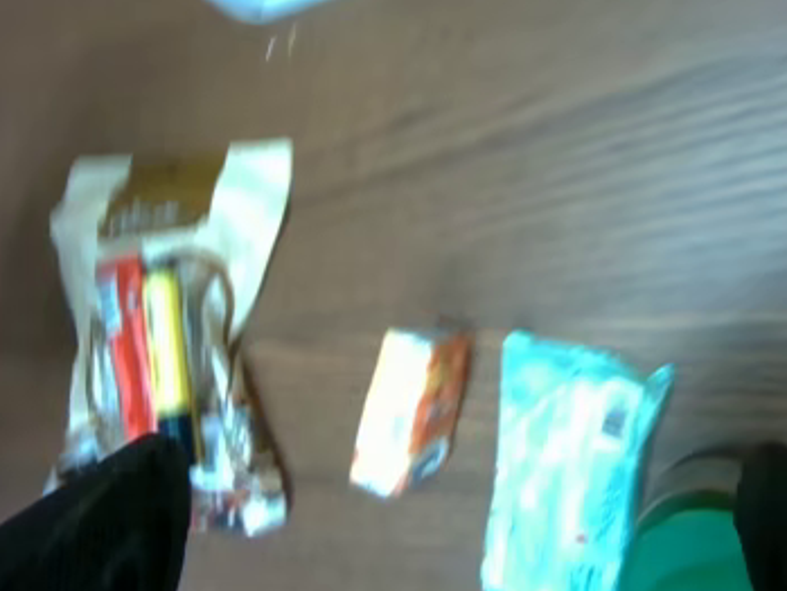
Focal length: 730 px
tool tip to the snack bag located at column 418, row 382 along axis	0.199 m
